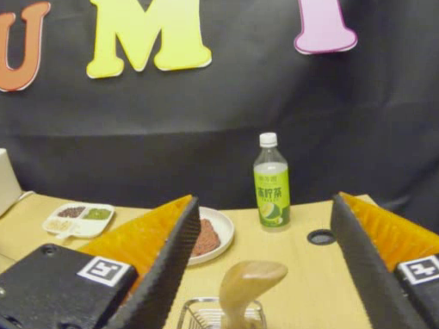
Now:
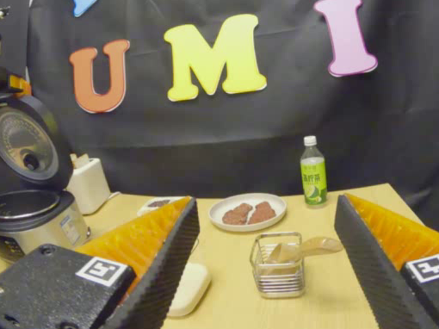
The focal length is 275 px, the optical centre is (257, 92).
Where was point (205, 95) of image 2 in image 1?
[132, 71]
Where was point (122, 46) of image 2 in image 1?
[42, 9]
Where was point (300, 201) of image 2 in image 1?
[254, 220]
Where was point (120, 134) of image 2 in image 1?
[32, 119]
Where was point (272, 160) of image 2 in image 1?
[216, 162]
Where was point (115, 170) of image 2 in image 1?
[27, 165]
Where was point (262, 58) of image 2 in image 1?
[209, 27]
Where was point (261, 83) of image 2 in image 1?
[204, 58]
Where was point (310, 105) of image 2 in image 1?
[267, 90]
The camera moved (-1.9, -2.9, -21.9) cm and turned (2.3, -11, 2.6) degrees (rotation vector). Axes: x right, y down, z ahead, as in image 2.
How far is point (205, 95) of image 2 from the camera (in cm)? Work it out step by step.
In image 1: (132, 71)
Lens distortion: too large to triangulate
Depth by eye ≈ 95.3 cm
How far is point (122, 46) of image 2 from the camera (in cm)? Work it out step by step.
In image 1: (42, 9)
Lens distortion: too large to triangulate
Depth by eye ≈ 98.8 cm
